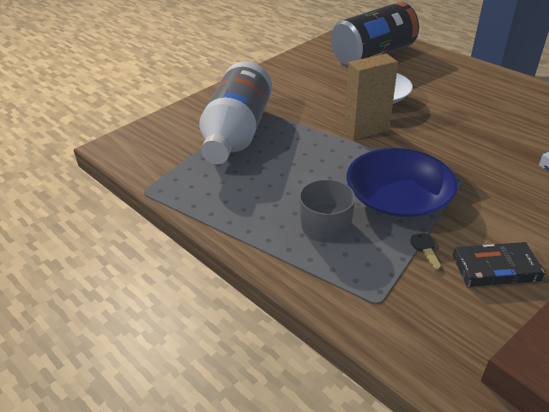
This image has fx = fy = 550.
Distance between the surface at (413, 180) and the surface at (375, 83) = 120 millimeters
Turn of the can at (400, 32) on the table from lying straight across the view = 36 deg
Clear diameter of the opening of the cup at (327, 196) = 50 millimeters
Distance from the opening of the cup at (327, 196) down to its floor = 29 millimeters
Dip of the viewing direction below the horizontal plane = 40 deg
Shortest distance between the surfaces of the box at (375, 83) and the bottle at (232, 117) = 96 millimeters
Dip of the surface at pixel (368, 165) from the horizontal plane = 48 deg
